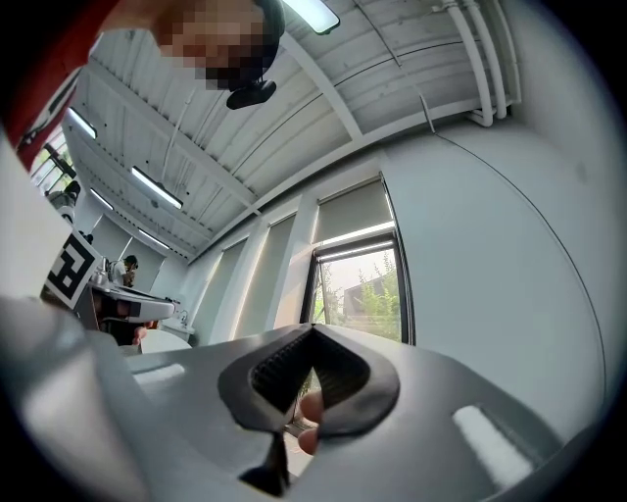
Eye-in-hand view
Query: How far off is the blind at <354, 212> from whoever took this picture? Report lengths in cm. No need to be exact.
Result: 124
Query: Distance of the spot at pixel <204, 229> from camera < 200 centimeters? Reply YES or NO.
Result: NO
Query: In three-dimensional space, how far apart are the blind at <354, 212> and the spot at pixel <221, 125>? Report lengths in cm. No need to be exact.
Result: 178
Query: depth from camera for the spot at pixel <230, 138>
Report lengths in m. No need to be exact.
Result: 1.38
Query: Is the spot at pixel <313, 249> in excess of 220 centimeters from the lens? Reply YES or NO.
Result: NO
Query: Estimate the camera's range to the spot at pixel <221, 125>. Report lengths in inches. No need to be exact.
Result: 49
